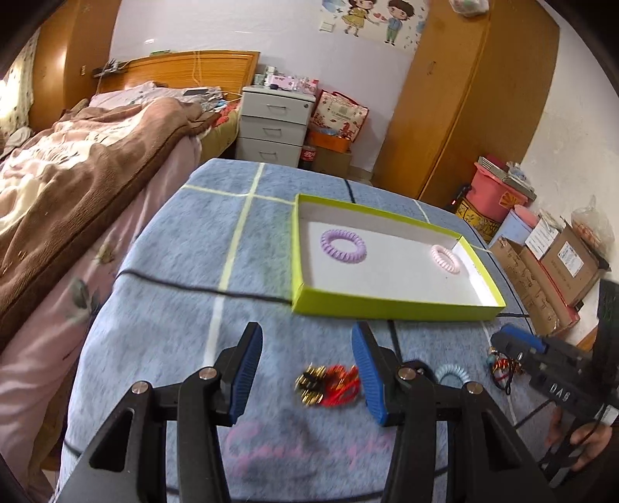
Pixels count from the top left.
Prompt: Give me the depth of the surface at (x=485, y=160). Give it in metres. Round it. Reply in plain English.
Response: 0.81 m from the camera.

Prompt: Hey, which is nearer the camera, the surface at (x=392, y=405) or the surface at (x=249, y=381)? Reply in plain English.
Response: I'd say the surface at (x=392, y=405).

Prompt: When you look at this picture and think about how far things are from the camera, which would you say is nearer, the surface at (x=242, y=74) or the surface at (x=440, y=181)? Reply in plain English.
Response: The surface at (x=440, y=181), it seems.

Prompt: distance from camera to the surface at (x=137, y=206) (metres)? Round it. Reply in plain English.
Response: The surface at (x=137, y=206) sits about 0.43 m away.

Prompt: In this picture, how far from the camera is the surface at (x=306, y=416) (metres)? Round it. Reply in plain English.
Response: The camera is 0.14 m from the surface at (x=306, y=416).

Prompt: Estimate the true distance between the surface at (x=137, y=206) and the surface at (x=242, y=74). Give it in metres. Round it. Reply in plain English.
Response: Roughly 1.34 m in a straight line.

